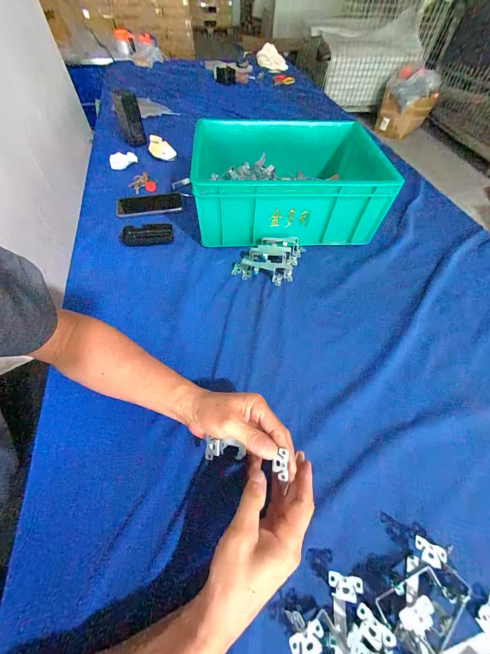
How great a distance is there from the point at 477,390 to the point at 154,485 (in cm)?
50.7

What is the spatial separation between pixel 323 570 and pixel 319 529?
0.036 metres

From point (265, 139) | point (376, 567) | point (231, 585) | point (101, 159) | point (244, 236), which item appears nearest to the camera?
point (231, 585)

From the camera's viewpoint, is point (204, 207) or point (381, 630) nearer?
point (381, 630)

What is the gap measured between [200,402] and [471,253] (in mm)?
693

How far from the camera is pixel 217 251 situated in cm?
56.1

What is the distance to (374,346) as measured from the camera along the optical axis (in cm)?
45.1

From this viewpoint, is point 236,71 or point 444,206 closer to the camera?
point 444,206

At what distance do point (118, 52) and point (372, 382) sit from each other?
216.7cm

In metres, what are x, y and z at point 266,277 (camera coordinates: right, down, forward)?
(0.045, -0.102, 0.511)

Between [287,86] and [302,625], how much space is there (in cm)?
182.2

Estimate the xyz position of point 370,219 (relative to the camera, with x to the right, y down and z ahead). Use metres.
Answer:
(0.271, -0.231, 0.532)

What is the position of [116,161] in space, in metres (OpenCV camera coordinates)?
(-0.372, -0.479, 0.718)

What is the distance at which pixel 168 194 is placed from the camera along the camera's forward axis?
26.39 inches

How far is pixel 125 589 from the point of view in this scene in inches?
10.36

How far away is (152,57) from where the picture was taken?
133.7 cm

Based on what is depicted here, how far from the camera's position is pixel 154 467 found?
34.7 centimetres

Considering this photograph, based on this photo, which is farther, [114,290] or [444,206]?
[444,206]

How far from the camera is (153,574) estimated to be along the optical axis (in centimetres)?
27.2

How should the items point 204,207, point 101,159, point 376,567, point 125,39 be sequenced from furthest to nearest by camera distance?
point 125,39, point 101,159, point 204,207, point 376,567

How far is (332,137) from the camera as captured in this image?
24.35 inches

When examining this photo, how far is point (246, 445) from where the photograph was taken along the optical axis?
0.276 meters
